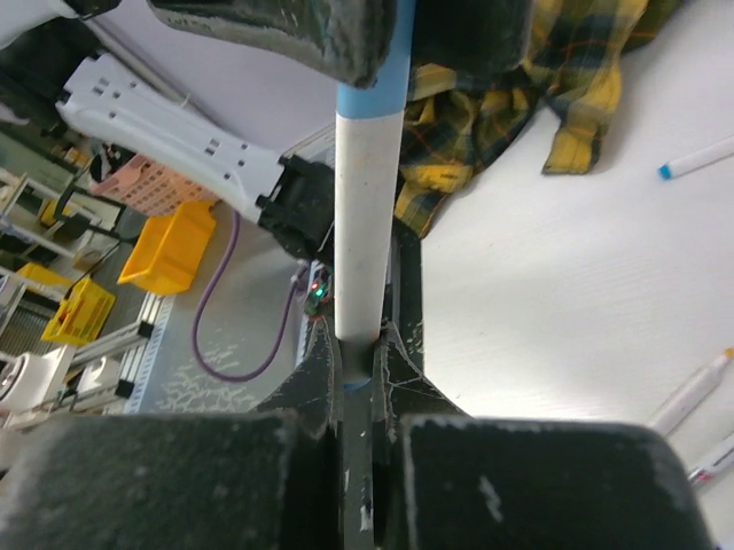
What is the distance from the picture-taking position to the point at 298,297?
57.4 centimetres

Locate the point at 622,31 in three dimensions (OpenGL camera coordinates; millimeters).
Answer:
(233, 224, -404)

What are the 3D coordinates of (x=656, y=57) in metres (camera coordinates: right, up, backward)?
(0.273, 0.206, -0.418)

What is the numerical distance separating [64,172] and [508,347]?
5145mm

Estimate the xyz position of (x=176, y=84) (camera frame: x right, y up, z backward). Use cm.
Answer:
(-29.9, 30.2, -69.6)

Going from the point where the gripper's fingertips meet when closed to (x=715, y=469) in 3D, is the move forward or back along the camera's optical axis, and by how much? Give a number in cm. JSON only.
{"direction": "forward", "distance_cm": 10.5}

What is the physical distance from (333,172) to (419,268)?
13.4 centimetres

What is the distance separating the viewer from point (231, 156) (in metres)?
0.42

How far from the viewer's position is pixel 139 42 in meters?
0.64

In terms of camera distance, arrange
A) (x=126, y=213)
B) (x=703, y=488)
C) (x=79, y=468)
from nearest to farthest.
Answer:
1. (x=79, y=468)
2. (x=703, y=488)
3. (x=126, y=213)

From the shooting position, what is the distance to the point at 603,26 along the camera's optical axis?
0.41 metres

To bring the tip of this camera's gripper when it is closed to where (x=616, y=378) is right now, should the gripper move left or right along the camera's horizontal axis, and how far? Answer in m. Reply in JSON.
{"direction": "right", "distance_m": 0.176}

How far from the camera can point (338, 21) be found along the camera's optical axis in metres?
0.06

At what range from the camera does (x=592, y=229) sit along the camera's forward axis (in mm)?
375

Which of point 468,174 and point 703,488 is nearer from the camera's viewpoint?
point 703,488

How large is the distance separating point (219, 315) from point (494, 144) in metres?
0.46

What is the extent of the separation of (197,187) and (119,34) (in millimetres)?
266

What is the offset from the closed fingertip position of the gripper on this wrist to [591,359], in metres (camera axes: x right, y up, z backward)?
(0.167, -0.044, -0.178)

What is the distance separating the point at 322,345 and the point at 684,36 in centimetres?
48.6

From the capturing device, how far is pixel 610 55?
410 mm

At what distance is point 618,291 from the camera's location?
1.110 ft

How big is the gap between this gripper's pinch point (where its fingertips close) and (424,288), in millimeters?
316

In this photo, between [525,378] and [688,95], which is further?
[688,95]

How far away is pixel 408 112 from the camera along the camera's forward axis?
530 millimetres

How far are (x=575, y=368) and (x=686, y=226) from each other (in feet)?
0.44

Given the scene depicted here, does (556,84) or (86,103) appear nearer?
(86,103)

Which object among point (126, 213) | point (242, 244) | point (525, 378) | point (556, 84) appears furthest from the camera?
point (126, 213)
